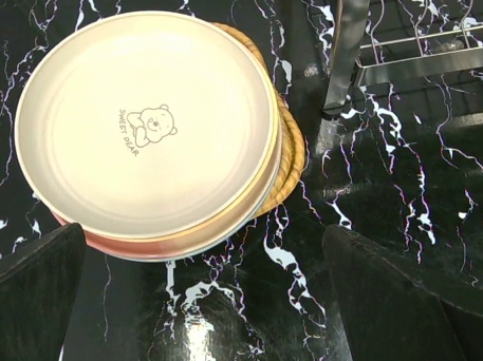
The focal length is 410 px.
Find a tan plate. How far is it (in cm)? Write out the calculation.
Pixel: (144, 127)
Endpoints: (33, 190), (254, 58)
Apparent size = √((254 - 33)² + (190 - 58)²) = 257 px
Actual size ≈ 19.6 cm
Distance = focal length × actual size / apparent size = 410 × 19.6 / 257 = 31.3 cm
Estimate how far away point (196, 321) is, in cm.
35.7
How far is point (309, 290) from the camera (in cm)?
35.0
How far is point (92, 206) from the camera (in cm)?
30.7
